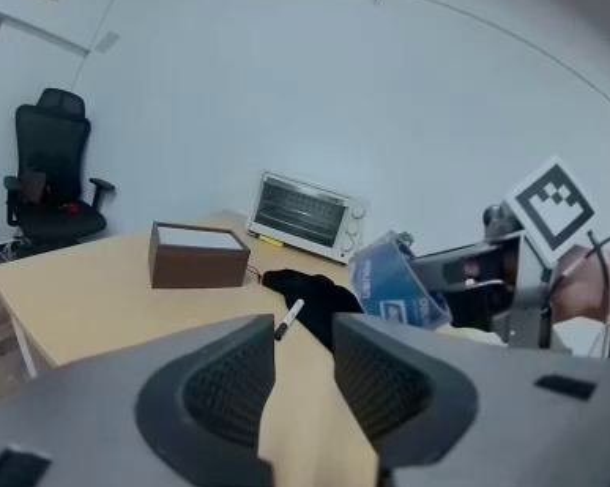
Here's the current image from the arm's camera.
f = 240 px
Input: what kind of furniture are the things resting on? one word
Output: table
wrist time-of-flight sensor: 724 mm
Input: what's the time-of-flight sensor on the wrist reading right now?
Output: it's reading 724 mm.
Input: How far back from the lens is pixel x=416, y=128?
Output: 0.948 meters.
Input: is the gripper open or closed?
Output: open, with a gap between the fingers
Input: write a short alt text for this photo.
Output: a gripper's view of a light wood table with a toaster oven, a brown box, a black cloth-like item and a marker, with an office chair behind.
